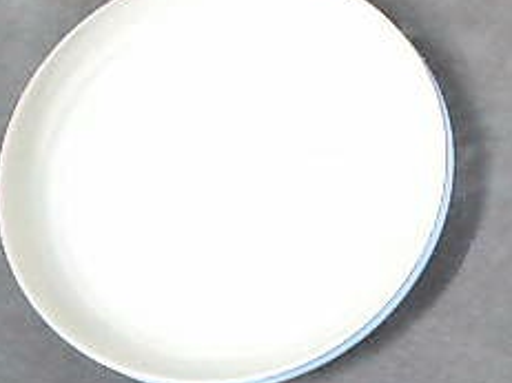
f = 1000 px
Input: Would you say the white plate located at (224, 169) is wider than 0.09 m?
Output: yes
